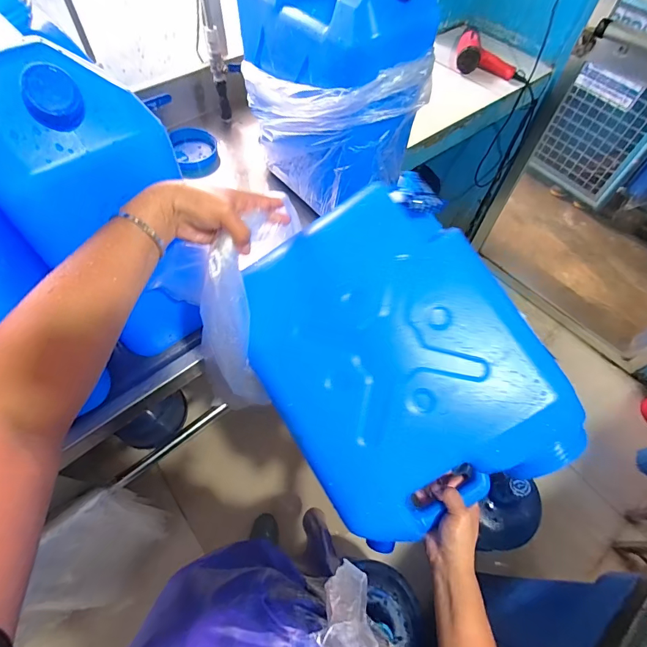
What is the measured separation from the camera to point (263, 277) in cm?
47.1

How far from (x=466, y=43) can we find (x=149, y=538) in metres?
1.79

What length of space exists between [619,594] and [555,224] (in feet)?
6.47

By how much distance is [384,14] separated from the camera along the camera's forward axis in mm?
467

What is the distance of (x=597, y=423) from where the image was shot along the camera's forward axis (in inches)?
54.26

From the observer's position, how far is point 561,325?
1632 millimetres

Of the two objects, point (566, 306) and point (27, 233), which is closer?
point (27, 233)

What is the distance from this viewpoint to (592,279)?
1.93 m

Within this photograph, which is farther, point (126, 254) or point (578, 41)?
point (578, 41)

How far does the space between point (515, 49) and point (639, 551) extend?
1747mm

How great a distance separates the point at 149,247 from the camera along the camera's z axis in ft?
1.09

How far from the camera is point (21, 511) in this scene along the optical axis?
210 millimetres

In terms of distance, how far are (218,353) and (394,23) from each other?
1.552 feet

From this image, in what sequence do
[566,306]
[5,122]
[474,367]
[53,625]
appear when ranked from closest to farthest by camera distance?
[5,122], [474,367], [53,625], [566,306]

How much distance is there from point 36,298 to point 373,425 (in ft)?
1.12

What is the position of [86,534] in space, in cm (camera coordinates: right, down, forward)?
(-49.1, 43.8, 76.7)

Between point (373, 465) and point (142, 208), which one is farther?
point (373, 465)

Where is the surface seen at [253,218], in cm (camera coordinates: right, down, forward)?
(-7.7, -11.6, 40.9)

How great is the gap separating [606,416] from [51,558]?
173.3 cm

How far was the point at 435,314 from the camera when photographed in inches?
17.30

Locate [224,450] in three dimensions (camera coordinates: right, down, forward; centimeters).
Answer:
(-36.9, 47.4, 138.3)

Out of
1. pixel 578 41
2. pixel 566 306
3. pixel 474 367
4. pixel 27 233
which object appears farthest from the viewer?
pixel 566 306

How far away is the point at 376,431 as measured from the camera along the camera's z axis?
43.1 centimetres
